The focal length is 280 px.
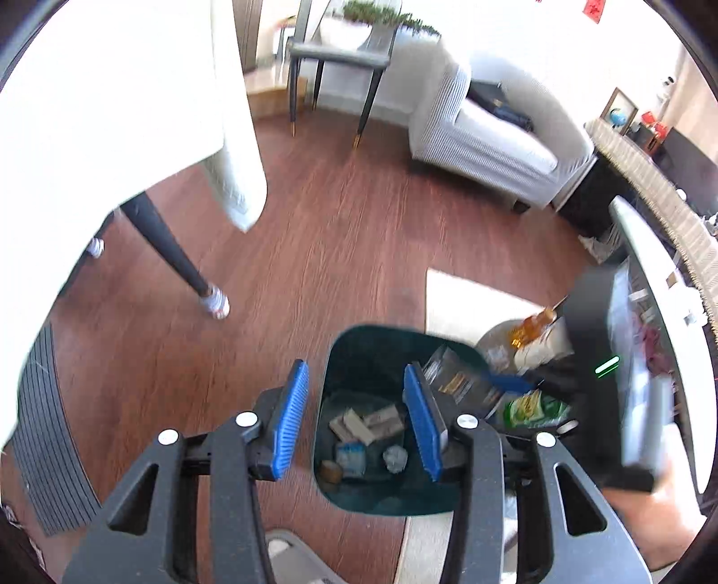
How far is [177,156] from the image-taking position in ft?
0.593

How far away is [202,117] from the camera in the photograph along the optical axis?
0.177 meters

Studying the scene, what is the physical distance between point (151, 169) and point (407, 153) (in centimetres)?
123.6

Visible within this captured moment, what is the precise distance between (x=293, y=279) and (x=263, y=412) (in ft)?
2.007

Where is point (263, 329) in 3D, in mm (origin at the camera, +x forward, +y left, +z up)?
(593, 209, -72)

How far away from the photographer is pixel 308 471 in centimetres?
45.3

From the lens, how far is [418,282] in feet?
2.477

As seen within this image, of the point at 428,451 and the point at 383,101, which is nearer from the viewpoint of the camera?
the point at 428,451

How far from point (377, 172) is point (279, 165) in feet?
1.268

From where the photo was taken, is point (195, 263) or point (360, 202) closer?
point (195, 263)

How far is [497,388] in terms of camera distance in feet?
0.653

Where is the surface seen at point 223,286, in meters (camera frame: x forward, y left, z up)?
(0.627, 0.329, 0.027)

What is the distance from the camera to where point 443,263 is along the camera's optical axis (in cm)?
81.9

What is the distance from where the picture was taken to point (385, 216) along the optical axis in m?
0.879

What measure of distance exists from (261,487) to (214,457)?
0.498 metres

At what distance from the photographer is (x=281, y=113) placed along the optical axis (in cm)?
120.0

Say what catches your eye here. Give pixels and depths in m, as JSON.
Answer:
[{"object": "white sofa", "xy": [485, 139], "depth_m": 0.800}, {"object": "dark green trash bin", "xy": [350, 360], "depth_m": 0.411}]
